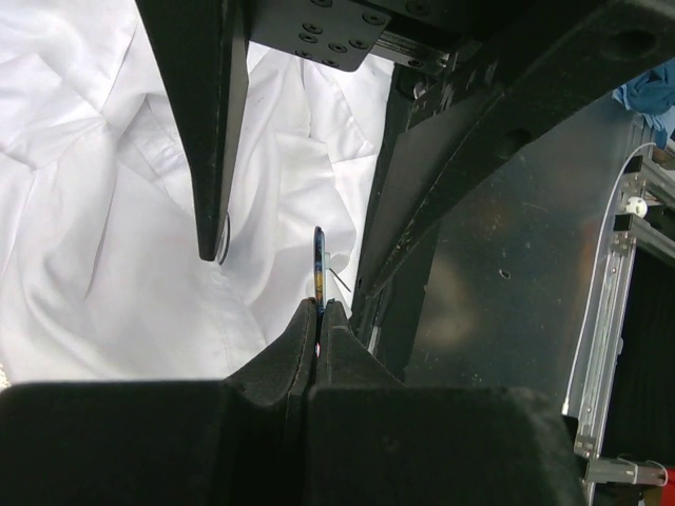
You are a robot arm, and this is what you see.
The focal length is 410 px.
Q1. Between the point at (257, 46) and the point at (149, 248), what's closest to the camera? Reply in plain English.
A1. Between the point at (149, 248) and the point at (257, 46), the nearer to the camera turns out to be the point at (149, 248).

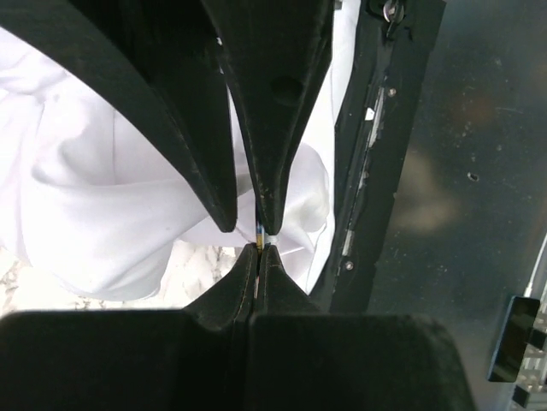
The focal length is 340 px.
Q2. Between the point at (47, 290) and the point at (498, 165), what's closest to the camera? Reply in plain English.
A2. Between the point at (498, 165) and the point at (47, 290), the nearer to the camera turns out to be the point at (47, 290).

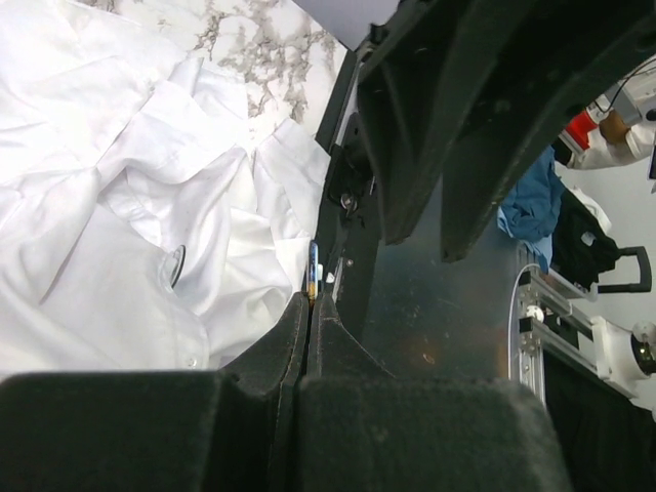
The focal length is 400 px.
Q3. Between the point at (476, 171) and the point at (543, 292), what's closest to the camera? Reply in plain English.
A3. Between the point at (543, 292) and the point at (476, 171), the nearer to the camera turns out to be the point at (476, 171).

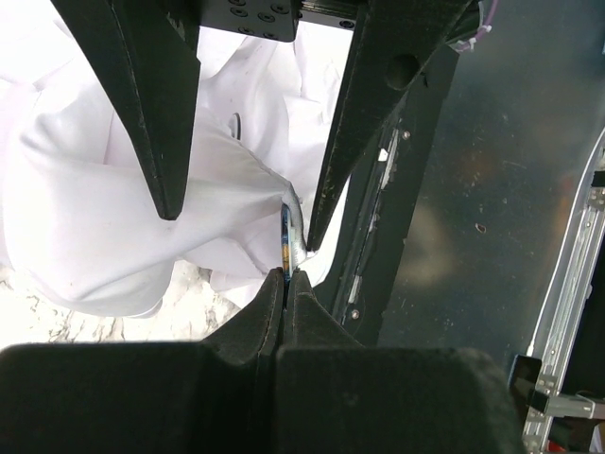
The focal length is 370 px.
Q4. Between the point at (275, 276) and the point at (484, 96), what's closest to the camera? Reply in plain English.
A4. Between the point at (484, 96) and the point at (275, 276), the nearer to the camera turns out to be the point at (275, 276).

